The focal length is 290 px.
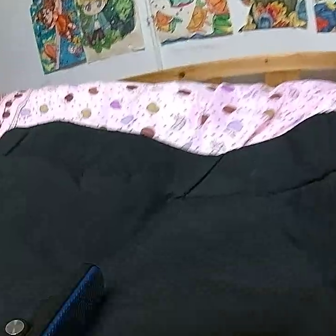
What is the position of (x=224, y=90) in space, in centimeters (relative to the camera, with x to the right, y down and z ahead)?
(8.2, -11.7, 41.5)

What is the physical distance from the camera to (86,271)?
0.100 meters

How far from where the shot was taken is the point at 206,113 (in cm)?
37.8

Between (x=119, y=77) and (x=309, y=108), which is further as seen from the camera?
(x=119, y=77)

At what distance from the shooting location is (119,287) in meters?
0.113

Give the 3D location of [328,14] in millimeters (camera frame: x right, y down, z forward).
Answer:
(493, -517, 724)

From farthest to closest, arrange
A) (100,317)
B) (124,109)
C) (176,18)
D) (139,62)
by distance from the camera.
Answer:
(139,62)
(176,18)
(124,109)
(100,317)

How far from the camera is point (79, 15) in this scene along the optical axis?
3.193 feet

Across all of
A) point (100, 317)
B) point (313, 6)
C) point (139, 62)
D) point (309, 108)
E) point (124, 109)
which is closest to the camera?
point (100, 317)

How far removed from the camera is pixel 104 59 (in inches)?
40.70

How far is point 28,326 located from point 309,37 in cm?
99.2

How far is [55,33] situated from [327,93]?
108.4 centimetres

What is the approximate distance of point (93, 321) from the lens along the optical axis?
9.5cm

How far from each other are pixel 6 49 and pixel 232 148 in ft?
4.359

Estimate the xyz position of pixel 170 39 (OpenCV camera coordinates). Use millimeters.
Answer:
(-5, -450, 929)

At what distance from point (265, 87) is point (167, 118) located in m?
0.158

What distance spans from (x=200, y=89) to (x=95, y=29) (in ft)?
2.535

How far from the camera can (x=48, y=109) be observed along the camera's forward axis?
1.475 ft

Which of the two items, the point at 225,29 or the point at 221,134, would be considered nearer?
the point at 221,134

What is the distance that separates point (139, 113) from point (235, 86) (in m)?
0.153

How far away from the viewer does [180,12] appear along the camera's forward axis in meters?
0.874

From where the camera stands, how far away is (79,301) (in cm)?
8.8

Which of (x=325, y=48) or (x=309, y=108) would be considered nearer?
(x=309, y=108)
